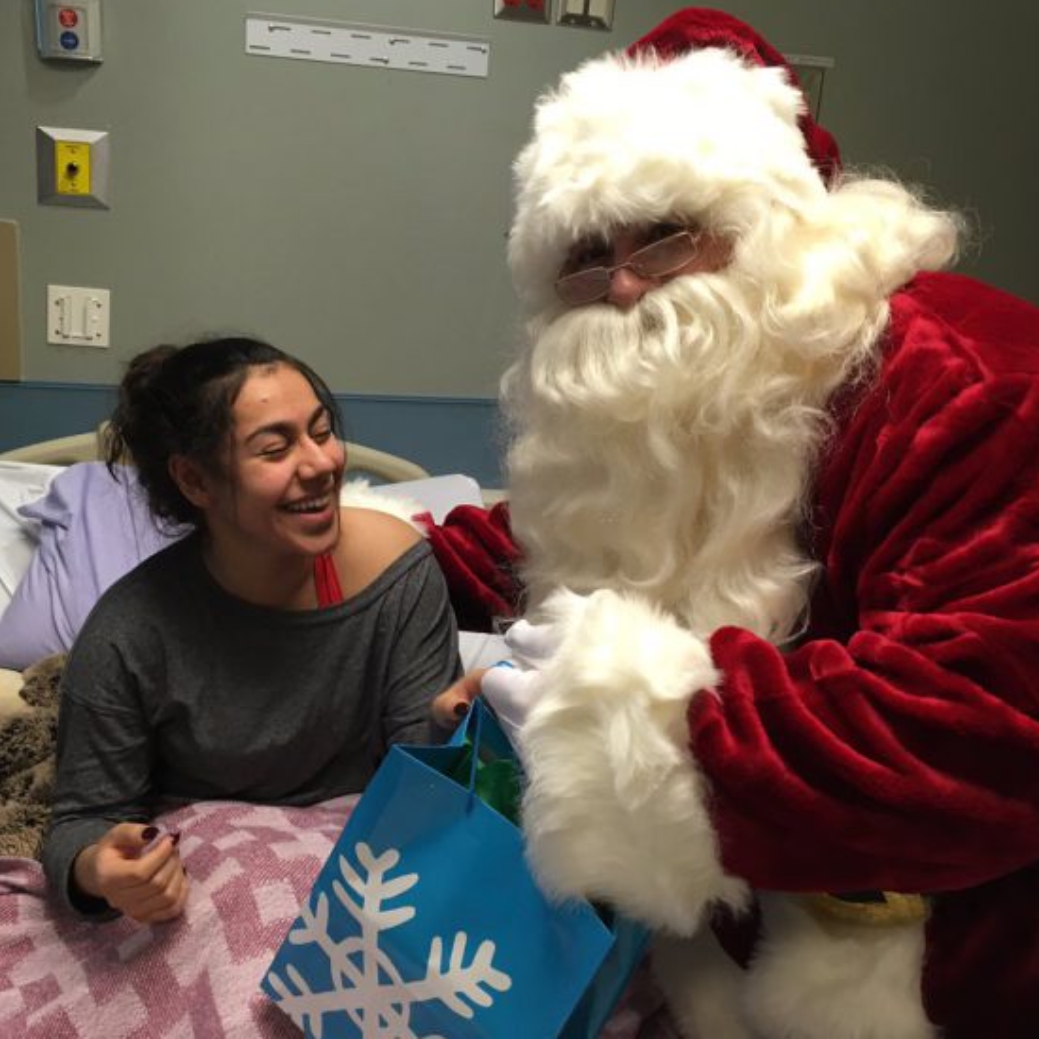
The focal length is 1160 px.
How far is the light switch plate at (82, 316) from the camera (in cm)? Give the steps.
Opposite edges: (46, 316), (110, 316)
Physical span ≈ 13.5 cm
Span in the image = 110 - 46 = 64 px
Depth = focal length * physical span / span in the image = 1160 * 13.5 / 64 = 244.7 cm
